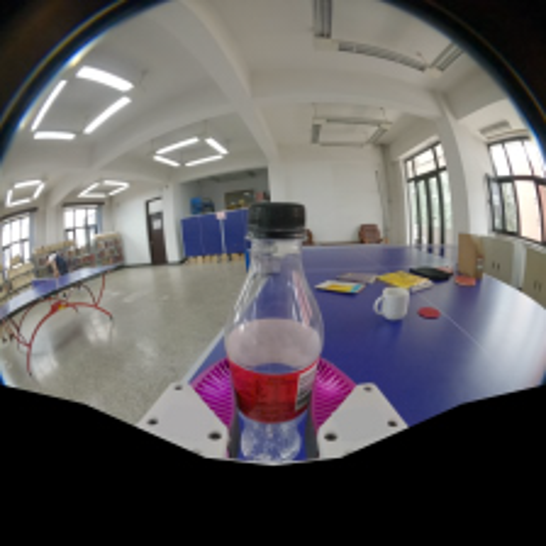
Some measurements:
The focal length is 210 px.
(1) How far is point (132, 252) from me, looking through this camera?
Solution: Approx. 7.7 m
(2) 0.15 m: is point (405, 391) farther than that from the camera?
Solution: Yes
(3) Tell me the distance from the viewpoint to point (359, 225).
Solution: Approx. 6.3 m
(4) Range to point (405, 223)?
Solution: Approx. 5.4 m
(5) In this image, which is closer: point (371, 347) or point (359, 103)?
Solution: Point (371, 347)
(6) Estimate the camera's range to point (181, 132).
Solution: Approx. 3.9 m
